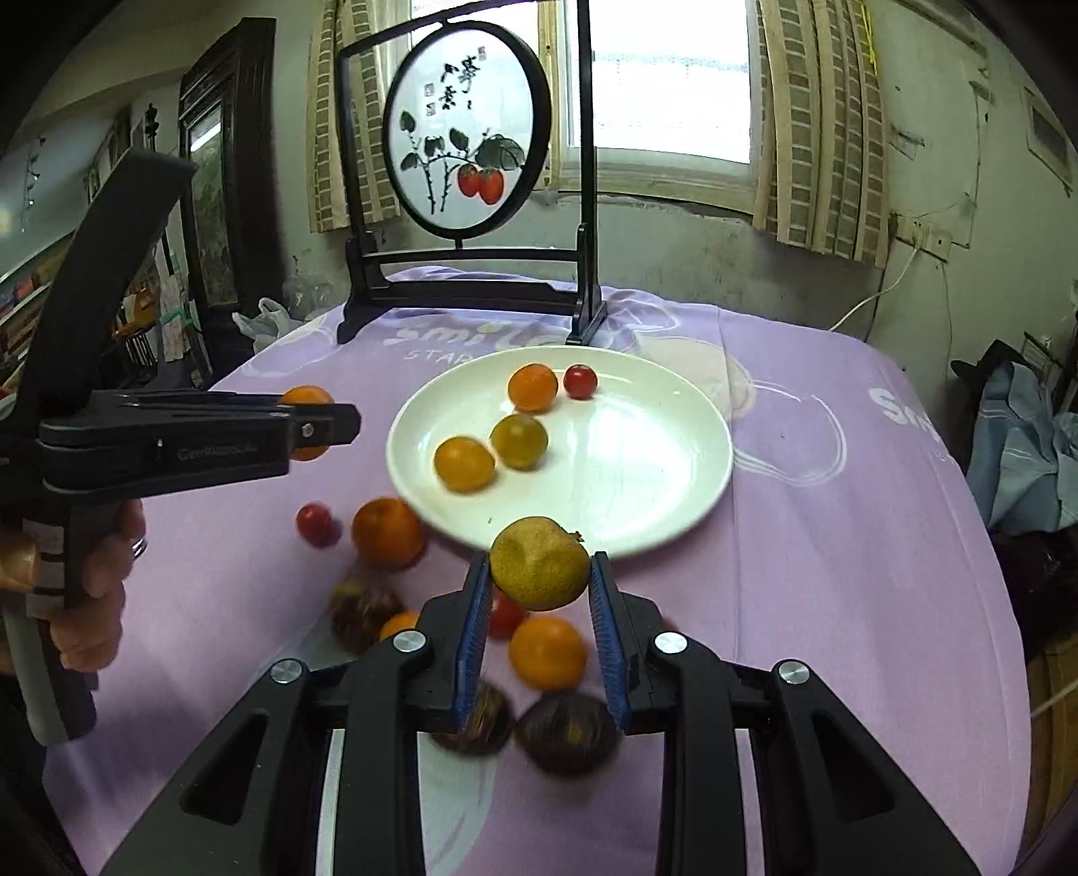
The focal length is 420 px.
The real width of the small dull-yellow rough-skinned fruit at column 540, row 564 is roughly 2.8 centimetres.
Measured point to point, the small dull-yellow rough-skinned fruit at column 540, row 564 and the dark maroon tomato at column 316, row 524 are 20.8 centimetres apart.
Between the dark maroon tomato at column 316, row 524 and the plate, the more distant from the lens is the plate.
